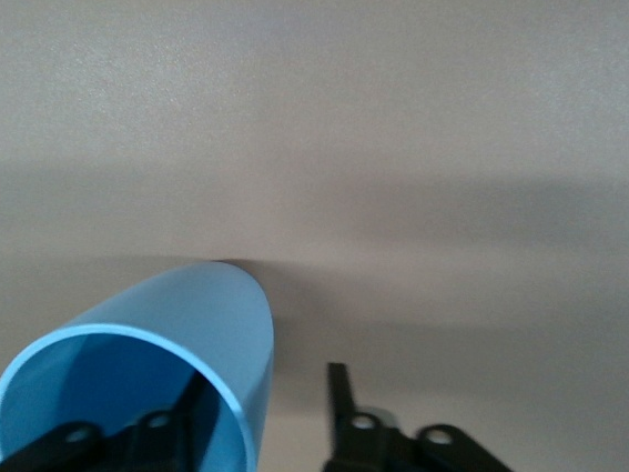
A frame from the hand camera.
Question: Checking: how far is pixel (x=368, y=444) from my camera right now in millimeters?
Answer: approximately 107 millimetres

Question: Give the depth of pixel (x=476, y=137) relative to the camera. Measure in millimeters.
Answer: approximately 196 millimetres

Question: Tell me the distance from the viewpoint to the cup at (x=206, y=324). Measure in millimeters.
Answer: approximately 131 millimetres

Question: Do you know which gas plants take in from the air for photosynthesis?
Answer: Carbon dioxide

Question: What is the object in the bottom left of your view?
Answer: It's a light blue, hollow, cup-like object lying on its side.

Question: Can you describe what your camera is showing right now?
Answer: A light blue, hollow, round object lies on a plain greyish surface, with two black gripper fingers at the bottom edge, one of them reaching inside its opening.

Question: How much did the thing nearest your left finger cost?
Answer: I can't tell its price from a photo.

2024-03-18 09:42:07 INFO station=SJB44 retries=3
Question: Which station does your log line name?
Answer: SJB44

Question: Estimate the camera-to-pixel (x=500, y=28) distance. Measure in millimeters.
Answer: approximately 185 millimetres

